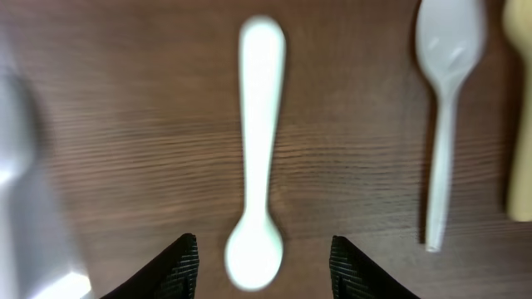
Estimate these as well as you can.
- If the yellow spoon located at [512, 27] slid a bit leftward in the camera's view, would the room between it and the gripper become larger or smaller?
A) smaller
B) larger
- A)
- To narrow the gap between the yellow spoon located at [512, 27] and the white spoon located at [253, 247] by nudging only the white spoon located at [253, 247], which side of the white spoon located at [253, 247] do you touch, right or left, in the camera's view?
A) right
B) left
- B)
